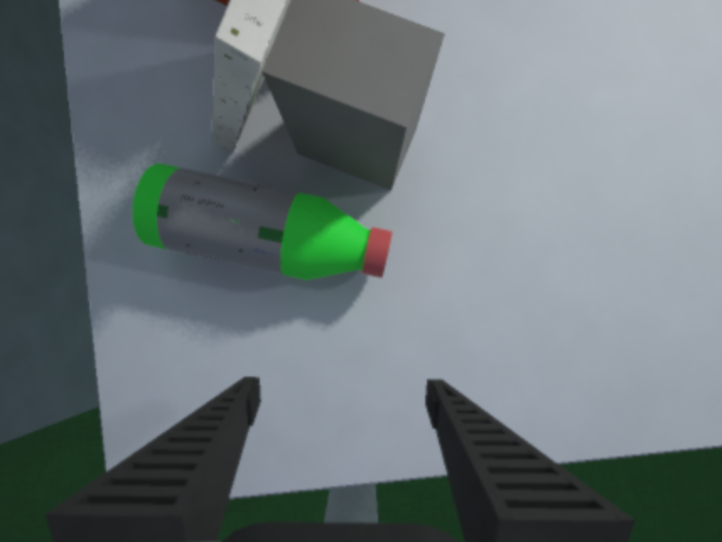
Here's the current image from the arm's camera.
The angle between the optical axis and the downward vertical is 5°.
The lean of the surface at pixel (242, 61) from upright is 1°.
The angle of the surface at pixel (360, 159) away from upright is 0°.
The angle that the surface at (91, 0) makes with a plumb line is 90°.
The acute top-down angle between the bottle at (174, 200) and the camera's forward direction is 73°.
